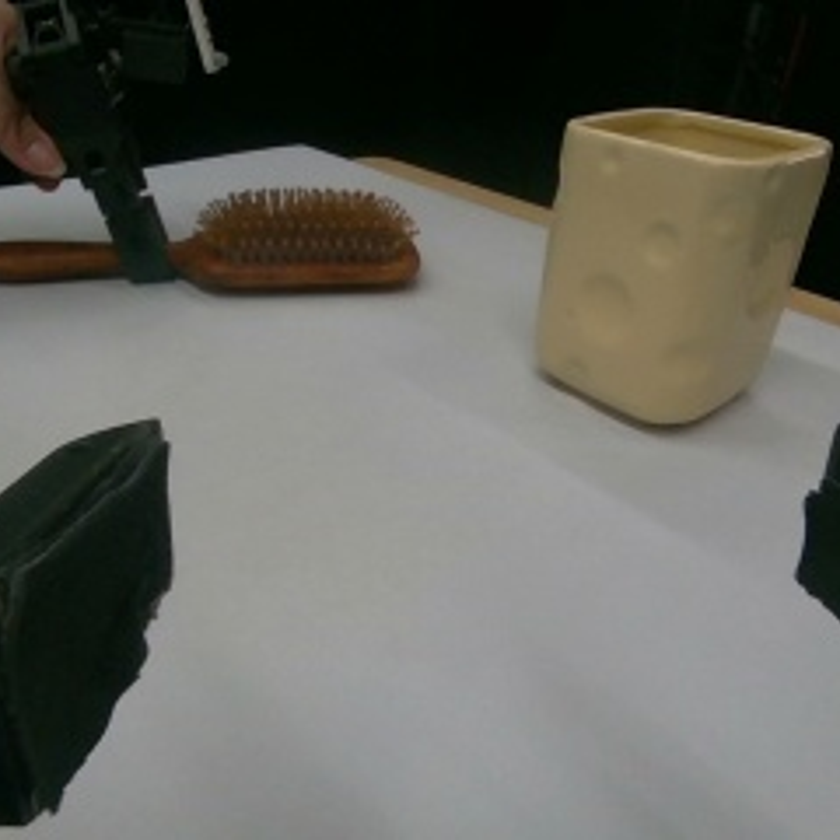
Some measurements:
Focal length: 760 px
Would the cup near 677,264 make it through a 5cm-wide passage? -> no
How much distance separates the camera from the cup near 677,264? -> Close to 0.274m.
